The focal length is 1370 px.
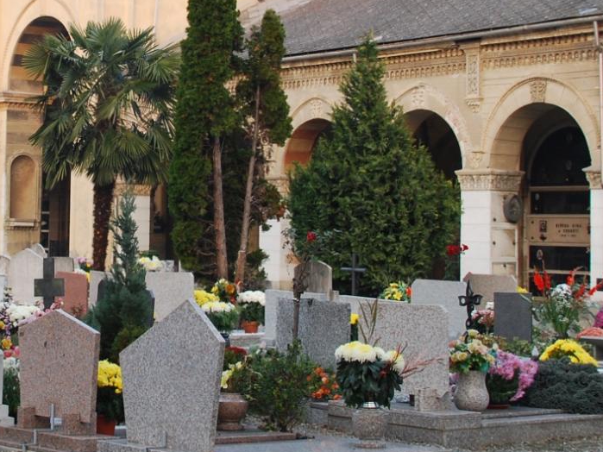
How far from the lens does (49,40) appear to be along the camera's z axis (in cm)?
2786

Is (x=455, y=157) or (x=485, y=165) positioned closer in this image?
(x=485, y=165)

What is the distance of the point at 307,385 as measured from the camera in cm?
1159

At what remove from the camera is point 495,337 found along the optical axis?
17.0 m

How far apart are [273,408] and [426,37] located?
1528cm

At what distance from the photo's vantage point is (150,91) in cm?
2716

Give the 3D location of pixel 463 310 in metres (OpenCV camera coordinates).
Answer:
(2.02, 1.05, 17.79)

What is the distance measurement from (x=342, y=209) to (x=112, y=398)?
436 inches

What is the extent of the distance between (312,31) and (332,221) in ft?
27.7

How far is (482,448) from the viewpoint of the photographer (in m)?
12.1

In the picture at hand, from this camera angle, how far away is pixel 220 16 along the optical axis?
79.0 feet

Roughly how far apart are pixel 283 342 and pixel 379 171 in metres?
7.10

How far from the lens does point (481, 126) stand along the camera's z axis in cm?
2512

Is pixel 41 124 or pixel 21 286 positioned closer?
pixel 21 286

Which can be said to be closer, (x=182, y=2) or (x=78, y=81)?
(x=78, y=81)

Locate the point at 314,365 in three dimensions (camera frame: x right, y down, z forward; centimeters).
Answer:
(10, 124, 1258)

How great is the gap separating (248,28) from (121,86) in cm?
529

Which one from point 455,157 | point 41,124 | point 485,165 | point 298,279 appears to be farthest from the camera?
point 41,124

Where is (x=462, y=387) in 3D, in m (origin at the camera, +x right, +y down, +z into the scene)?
(1.43, 1.44, 12.74)

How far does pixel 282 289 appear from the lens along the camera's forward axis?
28.9 m

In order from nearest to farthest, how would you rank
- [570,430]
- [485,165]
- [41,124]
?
[570,430]
[485,165]
[41,124]

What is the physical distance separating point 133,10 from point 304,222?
1142cm

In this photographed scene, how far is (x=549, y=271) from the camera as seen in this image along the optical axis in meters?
27.3
